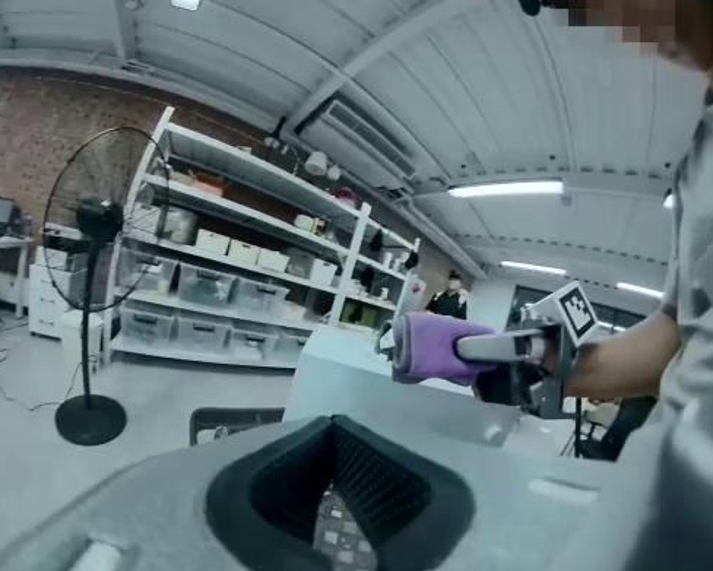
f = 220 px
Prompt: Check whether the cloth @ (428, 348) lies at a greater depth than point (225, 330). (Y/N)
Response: N

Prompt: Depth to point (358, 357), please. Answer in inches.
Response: approx. 14.7 inches

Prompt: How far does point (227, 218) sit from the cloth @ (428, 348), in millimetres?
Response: approx. 2338 millimetres

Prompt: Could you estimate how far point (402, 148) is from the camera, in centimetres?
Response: approx. 248.2 centimetres

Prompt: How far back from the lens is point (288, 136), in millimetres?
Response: approx. 2187 millimetres

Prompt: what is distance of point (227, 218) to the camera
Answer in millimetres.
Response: approx. 1961 millimetres

